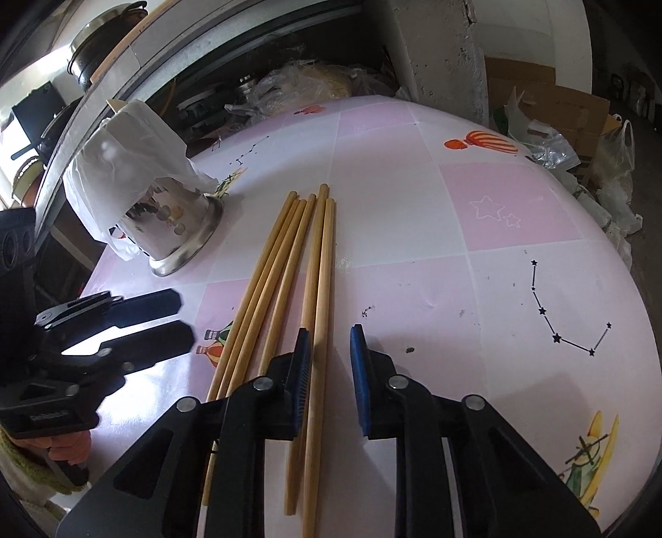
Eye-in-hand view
<question>Need the camera-distance difference: the white plastic bag located at (124, 166) minus the surface at (528, 393).</question>
<answer>6.5 centimeters.</answer>
<question>Looking at this photo, would you say the surface at (315, 118) is nearer to the camera than the surface at (278, 213)? Write 1 for yes and 0 for no.</question>
<answer>0</answer>
<question>Hey, which is nearer the camera, the shiny metal holder located at (178, 232) or the surface at (188, 399)?</question>
<answer>The surface at (188, 399).</answer>
<question>please estimate depth for the surface at (411, 234)</question>
<answer>16.0 centimeters.</answer>
